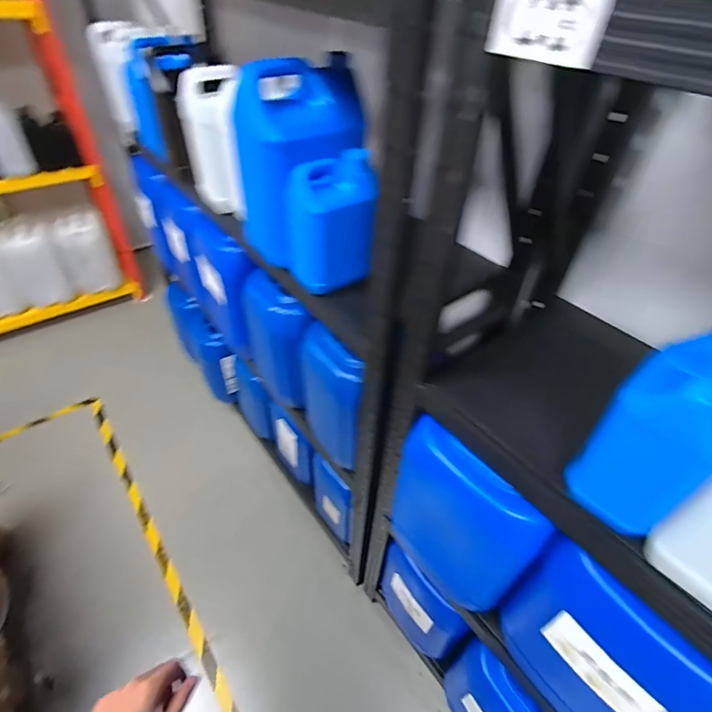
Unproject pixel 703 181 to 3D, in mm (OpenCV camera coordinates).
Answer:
(521, -261, 640)

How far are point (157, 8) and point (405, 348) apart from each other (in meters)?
1.557

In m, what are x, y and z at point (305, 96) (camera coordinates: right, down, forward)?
(-0.090, -0.457, 0.751)

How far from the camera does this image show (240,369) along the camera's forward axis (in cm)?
168.1

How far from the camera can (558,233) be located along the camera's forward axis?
801 mm

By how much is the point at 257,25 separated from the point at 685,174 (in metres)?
1.635

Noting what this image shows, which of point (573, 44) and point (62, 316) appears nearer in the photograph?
point (573, 44)

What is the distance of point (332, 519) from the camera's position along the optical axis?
4.504 feet

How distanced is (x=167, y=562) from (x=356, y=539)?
2.319 feet

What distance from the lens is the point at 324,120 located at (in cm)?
74.2

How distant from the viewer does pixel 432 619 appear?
1.056m

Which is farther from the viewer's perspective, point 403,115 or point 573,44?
point 403,115

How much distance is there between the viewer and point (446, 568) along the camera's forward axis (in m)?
0.899

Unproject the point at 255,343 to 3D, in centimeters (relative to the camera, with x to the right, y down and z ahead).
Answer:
(-28.4, -3.5, 120.9)

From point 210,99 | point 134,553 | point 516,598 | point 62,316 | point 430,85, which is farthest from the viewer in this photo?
point 62,316

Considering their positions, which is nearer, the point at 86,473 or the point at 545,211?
the point at 545,211

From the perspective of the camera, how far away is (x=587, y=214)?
0.763 m

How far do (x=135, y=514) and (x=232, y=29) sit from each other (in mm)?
1867

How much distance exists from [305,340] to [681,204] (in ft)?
2.364

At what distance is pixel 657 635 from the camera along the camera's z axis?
53.8 cm

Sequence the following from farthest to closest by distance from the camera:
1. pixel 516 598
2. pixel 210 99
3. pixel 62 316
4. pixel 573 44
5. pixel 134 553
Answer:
pixel 62 316
pixel 134 553
pixel 210 99
pixel 516 598
pixel 573 44

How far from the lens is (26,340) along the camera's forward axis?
2.205 m

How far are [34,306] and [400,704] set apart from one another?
2486mm
